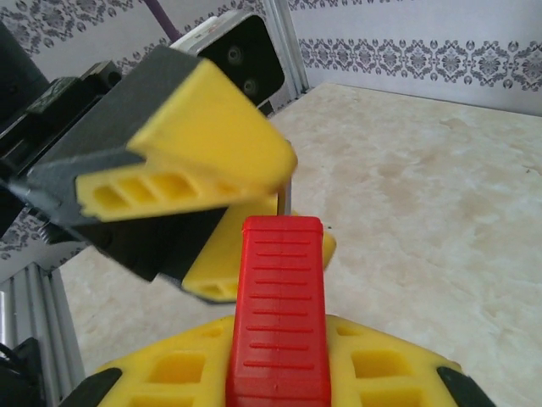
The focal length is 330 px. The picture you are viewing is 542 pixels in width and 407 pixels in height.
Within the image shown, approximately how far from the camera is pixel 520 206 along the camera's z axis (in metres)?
0.391

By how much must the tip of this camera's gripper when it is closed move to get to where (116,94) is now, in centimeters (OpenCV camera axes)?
(-4.7, -6.9, 0.5)

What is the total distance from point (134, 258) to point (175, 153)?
7.9cm

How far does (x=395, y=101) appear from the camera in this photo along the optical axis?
0.648m

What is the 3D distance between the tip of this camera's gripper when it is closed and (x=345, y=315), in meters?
0.296

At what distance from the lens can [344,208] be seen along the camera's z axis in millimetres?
485

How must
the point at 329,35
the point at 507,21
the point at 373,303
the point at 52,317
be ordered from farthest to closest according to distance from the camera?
1. the point at 329,35
2. the point at 52,317
3. the point at 507,21
4. the point at 373,303

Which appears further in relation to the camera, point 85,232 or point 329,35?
point 329,35

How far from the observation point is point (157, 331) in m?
0.435

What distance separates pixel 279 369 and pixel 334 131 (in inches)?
24.30

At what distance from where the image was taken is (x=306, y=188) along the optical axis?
0.546 m

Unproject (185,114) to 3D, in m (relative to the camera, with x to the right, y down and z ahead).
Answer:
(-0.021, -0.023, 0.082)

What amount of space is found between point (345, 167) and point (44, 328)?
540 millimetres

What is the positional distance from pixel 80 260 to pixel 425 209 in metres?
0.590

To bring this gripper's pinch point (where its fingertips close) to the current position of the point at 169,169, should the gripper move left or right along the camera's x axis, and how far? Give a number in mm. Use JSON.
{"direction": "left", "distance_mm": 26}

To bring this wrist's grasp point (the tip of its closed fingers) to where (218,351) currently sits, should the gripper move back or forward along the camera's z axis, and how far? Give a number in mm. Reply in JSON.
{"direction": "back", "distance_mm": 22}

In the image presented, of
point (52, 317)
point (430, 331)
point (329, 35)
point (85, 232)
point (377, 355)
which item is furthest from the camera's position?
point (329, 35)

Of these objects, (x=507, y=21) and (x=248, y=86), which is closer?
(x=248, y=86)

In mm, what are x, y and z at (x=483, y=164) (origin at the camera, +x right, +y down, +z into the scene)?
(294, -60, 458)

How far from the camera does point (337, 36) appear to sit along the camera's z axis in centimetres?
70.0

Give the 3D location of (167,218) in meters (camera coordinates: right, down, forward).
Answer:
(-0.047, 0.005, 0.152)

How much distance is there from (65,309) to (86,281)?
0.052 m

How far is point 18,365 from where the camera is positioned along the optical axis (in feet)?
1.446

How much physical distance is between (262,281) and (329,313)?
0.322 metres

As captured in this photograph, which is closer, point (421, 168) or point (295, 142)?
point (421, 168)

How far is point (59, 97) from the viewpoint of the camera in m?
0.115

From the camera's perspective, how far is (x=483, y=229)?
38.6 centimetres
